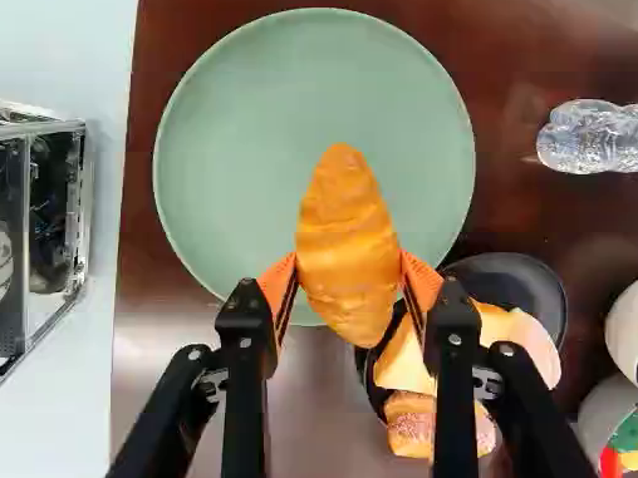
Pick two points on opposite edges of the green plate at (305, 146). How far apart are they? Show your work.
True size ≈ 24.0 cm
Edge pixels: (153, 171), (468, 120)
Size in pixels = sqrt((468 - 153)^2 + (171 - 120)^2) = 319 px
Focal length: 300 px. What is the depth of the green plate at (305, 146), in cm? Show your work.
Distance from the camera = focal length * true size / size in pixels = 300 * 24.0 / 319 = 22.6 cm
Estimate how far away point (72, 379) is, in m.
1.02
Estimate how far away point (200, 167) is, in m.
0.22
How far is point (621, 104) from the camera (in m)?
0.30
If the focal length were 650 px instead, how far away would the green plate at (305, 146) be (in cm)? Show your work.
Distance from the camera = focal length * true size / size in pixels = 650 * 24.0 / 319 = 48.9 cm
